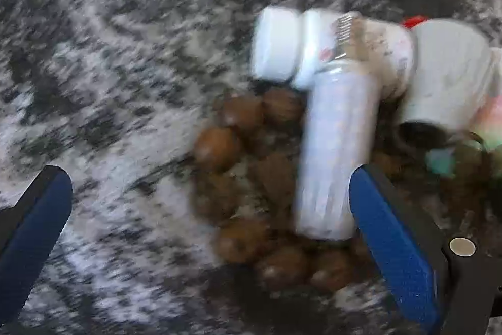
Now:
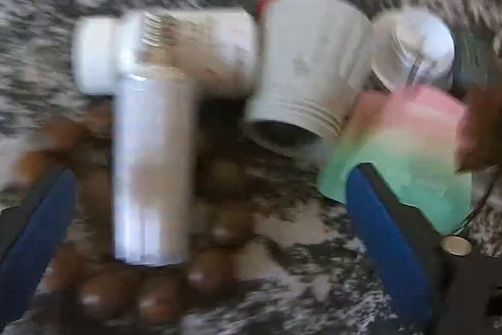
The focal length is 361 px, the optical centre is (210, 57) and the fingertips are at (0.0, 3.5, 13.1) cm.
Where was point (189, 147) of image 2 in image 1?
[370, 138]
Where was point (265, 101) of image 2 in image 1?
[417, 107]
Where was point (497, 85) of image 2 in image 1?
out of view
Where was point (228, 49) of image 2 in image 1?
[394, 58]
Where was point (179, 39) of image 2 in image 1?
[361, 42]
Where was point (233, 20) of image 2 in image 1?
[398, 32]
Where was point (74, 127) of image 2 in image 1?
[253, 108]
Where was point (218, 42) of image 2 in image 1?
[387, 50]
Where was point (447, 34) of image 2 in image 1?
out of view
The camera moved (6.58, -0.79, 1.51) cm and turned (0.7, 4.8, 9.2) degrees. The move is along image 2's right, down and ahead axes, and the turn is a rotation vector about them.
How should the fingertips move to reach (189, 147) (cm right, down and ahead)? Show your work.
In image 1: (370, 138)
Lens distortion: too large to triangulate
Depth by eye ≈ 12.4 cm
Right of the camera = (x - centre x) × depth / focal length = (189 - 210) × 12.4 / 361 = -0.7 cm
Down from the camera = (y - centre y) × depth / focal length = (147 - 57) × 12.4 / 361 = 3.1 cm
Offset = (right, down, depth) - fingertips = (-0.7, 3.1, 12.4) - (0.0, 3.5, 13.1) = (-0.7, -0.4, -0.7) cm
Is that point where the fingertips would close? yes
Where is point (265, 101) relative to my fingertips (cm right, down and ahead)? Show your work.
In image 1: (417, 107)
Lens distortion: too large to triangulate
Depth by eye ≈ 13.7 cm
Right of the camera = (x - centre x) × depth / focal length = (265 - 210) × 13.7 / 361 = 2.1 cm
Down from the camera = (y - centre y) × depth / focal length = (101 - 57) × 13.7 / 361 = 1.7 cm
Offset = (right, down, depth) - fingertips = (2.1, 1.7, 13.7) - (0.0, 3.5, 13.1) = (2.1, -1.8, 0.6) cm
Is that point where the fingertips would close? maybe
